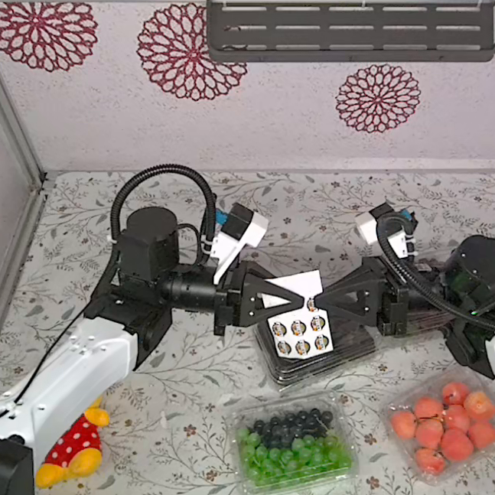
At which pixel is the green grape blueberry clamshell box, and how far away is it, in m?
(279, 447), 0.830 m
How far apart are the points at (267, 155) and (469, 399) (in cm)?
65.6
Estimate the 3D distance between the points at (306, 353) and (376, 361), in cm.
27.4
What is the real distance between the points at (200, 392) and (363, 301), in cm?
37.6
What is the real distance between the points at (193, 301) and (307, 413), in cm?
31.4
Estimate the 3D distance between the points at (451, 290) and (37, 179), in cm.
95.2
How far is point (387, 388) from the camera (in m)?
0.932
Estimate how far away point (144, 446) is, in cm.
87.1
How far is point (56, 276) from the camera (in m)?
1.076
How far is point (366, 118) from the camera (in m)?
1.186
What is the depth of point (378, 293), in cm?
67.7
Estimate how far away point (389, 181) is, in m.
1.232
